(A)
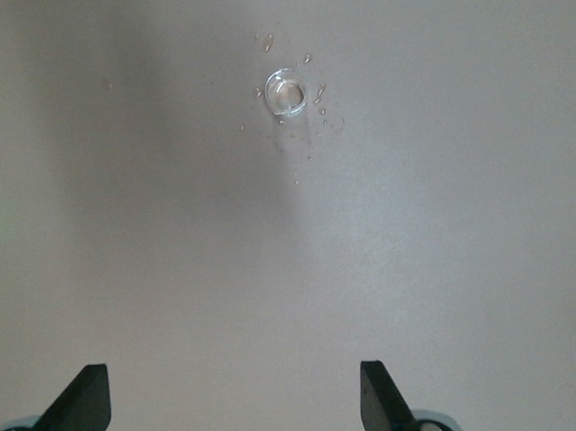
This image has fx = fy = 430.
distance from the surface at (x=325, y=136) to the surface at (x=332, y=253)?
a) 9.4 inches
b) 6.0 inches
b
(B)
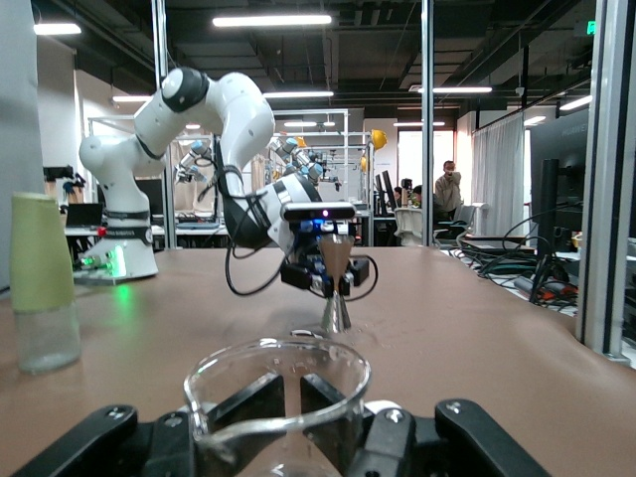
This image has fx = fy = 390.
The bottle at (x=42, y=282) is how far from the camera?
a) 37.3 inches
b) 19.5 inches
b
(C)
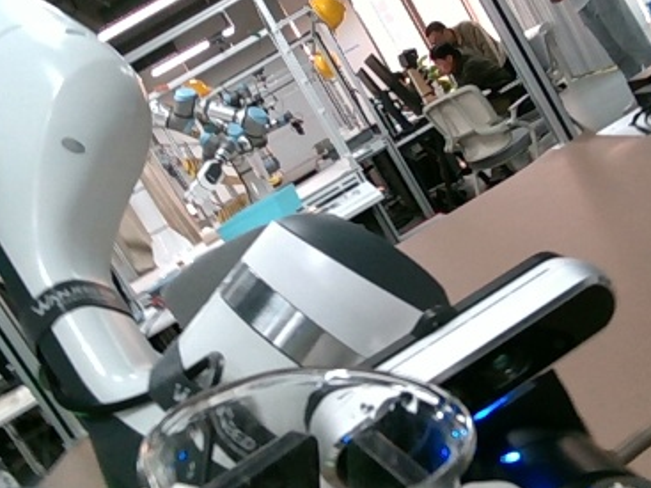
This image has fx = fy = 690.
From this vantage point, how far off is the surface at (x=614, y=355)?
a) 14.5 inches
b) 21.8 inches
b
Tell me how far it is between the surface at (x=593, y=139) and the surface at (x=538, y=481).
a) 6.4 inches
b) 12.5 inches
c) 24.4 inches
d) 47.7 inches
d
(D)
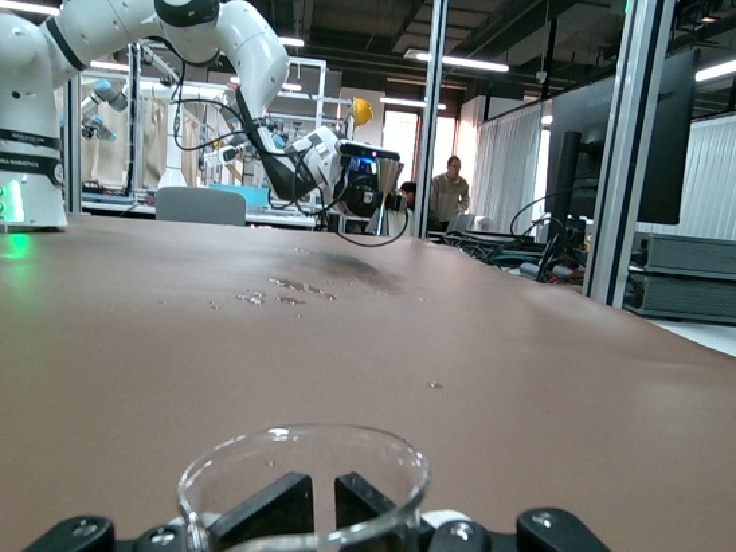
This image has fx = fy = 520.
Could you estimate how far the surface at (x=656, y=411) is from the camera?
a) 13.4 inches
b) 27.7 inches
a
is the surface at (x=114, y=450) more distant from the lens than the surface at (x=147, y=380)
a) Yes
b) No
b
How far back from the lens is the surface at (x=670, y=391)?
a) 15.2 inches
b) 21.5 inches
a
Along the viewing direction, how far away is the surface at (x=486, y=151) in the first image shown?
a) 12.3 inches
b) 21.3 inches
b
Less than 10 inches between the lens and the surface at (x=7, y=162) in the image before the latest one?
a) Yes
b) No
b
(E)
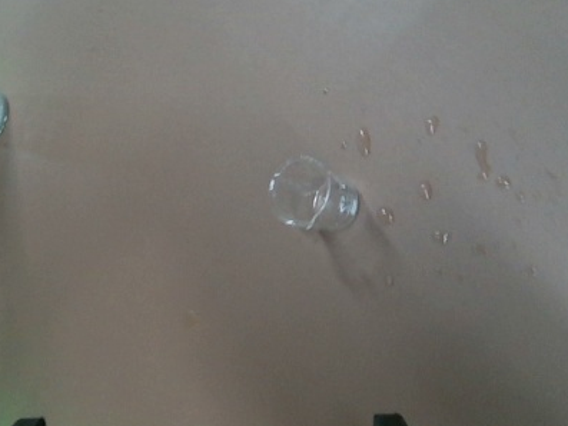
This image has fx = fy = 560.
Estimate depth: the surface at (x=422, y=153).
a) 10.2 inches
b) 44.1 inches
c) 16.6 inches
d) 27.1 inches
c
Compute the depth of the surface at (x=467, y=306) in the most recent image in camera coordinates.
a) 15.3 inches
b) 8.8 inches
a
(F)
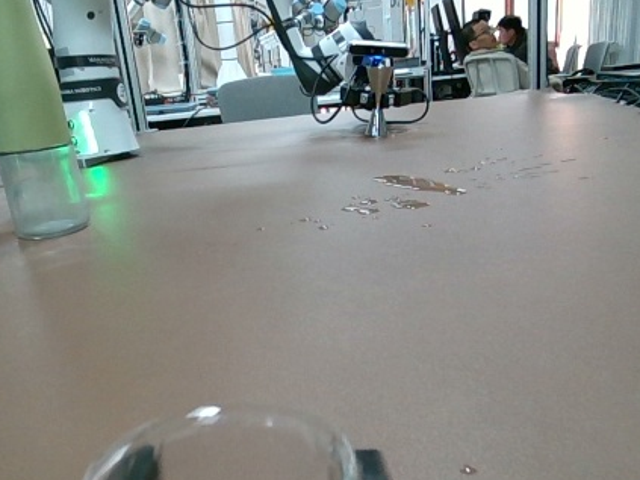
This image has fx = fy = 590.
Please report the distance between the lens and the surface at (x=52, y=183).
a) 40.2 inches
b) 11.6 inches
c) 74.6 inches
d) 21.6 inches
d
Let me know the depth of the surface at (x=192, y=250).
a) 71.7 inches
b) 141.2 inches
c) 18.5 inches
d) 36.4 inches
c
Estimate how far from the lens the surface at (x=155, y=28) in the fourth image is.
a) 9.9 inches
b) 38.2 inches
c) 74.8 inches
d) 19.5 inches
b
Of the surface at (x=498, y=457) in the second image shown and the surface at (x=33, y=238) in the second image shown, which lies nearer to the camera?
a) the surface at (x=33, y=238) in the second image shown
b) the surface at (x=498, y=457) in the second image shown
b
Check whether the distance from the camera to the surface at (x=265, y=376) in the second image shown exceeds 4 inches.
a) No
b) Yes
b
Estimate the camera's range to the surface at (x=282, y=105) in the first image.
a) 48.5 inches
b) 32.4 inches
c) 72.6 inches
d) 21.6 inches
d
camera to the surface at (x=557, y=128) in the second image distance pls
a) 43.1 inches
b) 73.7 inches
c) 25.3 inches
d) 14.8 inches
a
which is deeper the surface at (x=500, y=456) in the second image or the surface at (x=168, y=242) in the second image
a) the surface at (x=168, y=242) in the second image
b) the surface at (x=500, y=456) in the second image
a
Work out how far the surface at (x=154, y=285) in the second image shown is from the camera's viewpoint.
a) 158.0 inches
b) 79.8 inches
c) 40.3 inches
c
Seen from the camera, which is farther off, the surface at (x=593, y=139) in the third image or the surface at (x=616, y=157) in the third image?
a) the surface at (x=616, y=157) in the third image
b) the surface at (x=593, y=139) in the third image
b
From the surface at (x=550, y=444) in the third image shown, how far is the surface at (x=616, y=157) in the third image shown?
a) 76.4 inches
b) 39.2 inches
b
